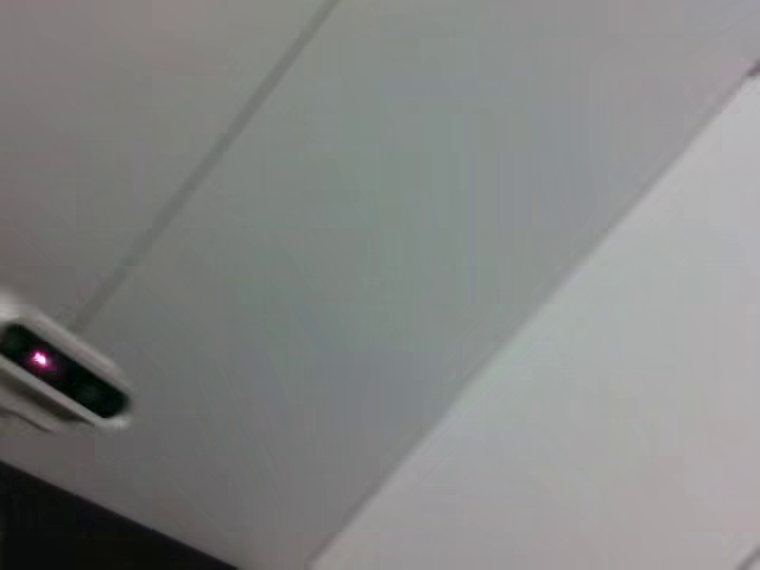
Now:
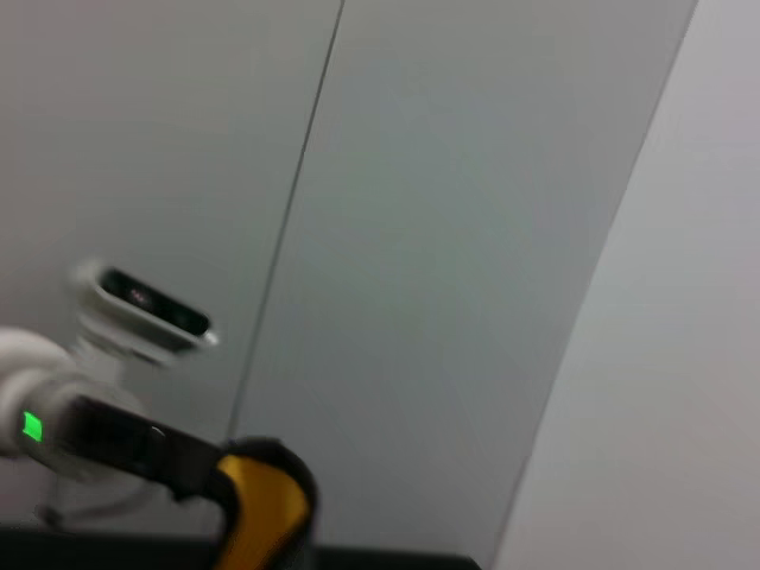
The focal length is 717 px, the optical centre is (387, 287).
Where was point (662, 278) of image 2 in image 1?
[561, 387]
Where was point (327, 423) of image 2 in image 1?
[167, 406]
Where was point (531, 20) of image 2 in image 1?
[528, 78]
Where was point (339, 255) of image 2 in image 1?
[244, 236]
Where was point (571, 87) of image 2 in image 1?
[545, 162]
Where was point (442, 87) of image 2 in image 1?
[414, 107]
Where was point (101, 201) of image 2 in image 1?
[5, 76]
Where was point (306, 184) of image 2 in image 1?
[236, 148]
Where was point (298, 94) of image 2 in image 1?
[261, 51]
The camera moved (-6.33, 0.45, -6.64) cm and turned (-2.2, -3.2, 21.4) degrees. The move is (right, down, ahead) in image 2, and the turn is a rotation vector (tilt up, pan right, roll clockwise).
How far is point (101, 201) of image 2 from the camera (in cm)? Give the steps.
Same point in image 1: (5, 76)
Lens distortion: small
With the camera's turn undone = (5, 76) rotated by (2.2, 3.2, -21.4) degrees = (-2, 197)
Shift in x = -2 − 101 = -103 px
Pixels from centre = -2 − 387 = -389 px
Depth = (focal length × move right − pixels from centre × move ahead) ÷ shift = (717 × (-6.33) − (-389) × (-6.64)) ÷ (-103) = (-4538.61 − 2582.96) ÷ (-103) = -7121.57 ÷ (-103) = 69.1 cm
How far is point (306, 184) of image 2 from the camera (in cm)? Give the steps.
Same point in image 1: (236, 148)
Lens distortion: small
With the camera's turn undone = (236, 148) rotated by (2.2, 3.2, -21.4) degrees = (231, 179)
Shift in x = 231 − 306 = -75 px
Pixels from centre = 231 − 387 = -156 px
Depth = (focal length × move right − pixels from centre × move ahead) ÷ shift = (717 × (-6.33) − (-156) × (-6.64)) ÷ (-75) = (-4538.61 − 1035.84) ÷ (-75) = -5574.45 ÷ (-75) = 74.3 cm
